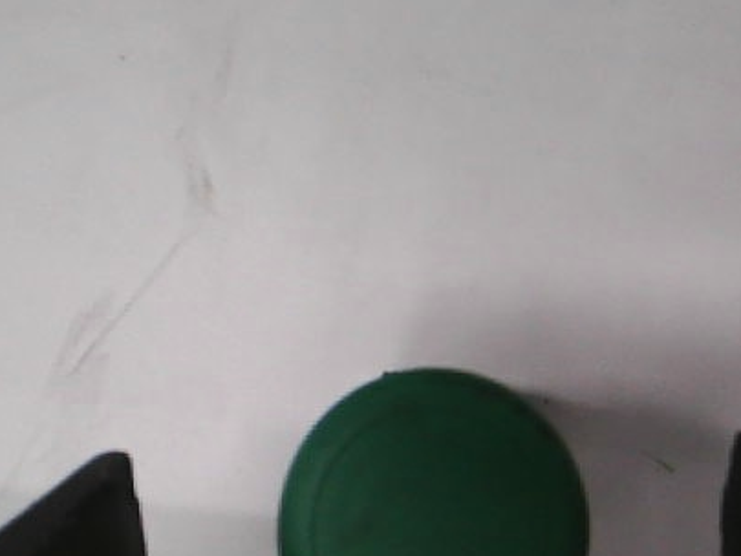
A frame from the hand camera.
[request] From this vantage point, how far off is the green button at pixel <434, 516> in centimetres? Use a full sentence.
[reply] The distance from the camera to the green button at pixel <434, 516> is 10.2cm.
